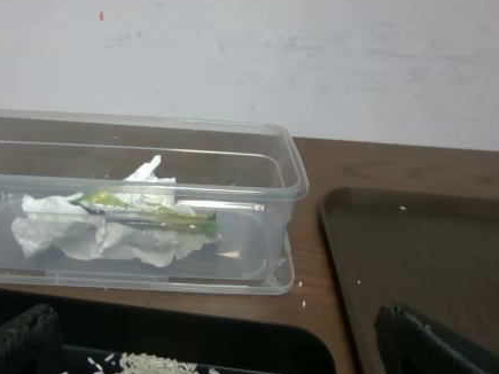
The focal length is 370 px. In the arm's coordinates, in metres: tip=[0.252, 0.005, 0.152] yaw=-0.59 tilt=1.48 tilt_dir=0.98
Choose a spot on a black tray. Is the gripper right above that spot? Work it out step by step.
Black tray: at (264, 355)
Spot straight below the gripper: below the image
Error right in the image ≈ 0.043 m
Error up in the image ≈ 0.092 m
Image right, in the arm's axes = (cos(yaw), sin(yaw)) = (cos(-0.59), sin(-0.59)) = (0.831, -0.556)
Image up, in the arm's axes = (-sin(yaw), cos(yaw)) = (0.556, 0.831)
Move = error right × image right + error up × image up = 0.043 × (0.831, -0.556) + 0.092 × (0.556, 0.831) = (0.087, 0.053) m
Goal = tip + move = (0.252, 0.005) + (0.087, 0.053) = (0.339, 0.058) m
Length of the move = √(0.087² + 0.053²) = 0.102 m
Lined up (within 0.02 m)? 0.102 ≥ 0.02, so no
